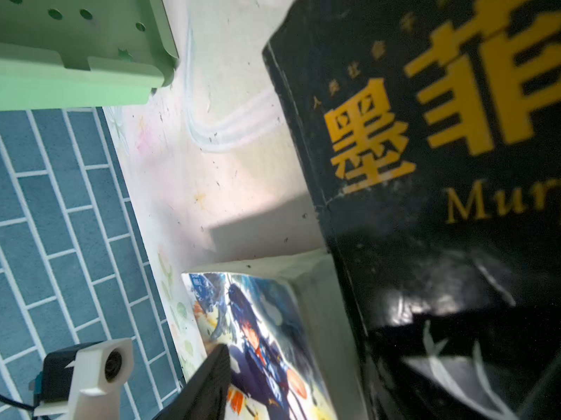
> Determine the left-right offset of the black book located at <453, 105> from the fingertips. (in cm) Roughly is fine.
4 to the right
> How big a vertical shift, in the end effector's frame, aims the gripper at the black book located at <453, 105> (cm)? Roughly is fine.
8 up
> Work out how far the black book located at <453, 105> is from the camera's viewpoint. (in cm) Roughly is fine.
6
